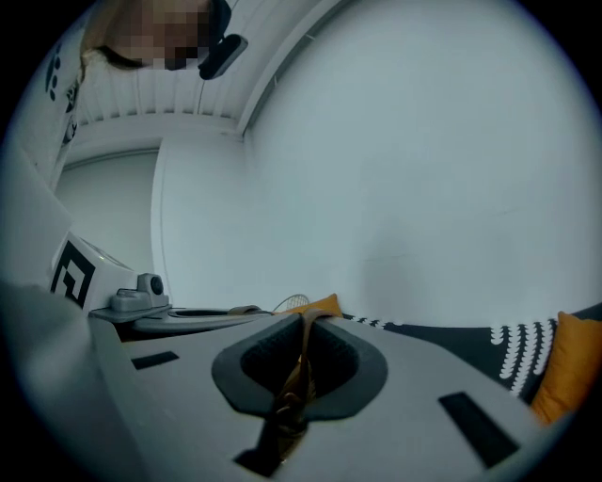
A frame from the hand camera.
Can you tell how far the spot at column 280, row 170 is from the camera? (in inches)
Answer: approximately 42.1 inches
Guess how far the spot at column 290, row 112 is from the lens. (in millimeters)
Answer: approximately 909 millimeters
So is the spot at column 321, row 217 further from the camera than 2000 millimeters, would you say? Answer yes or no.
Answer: no
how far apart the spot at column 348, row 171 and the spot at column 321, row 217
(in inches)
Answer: approximately 11.8 inches
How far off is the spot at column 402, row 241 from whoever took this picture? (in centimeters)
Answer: approximately 49.9 centimeters
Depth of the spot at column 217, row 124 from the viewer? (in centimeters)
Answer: approximately 122.6 centimeters
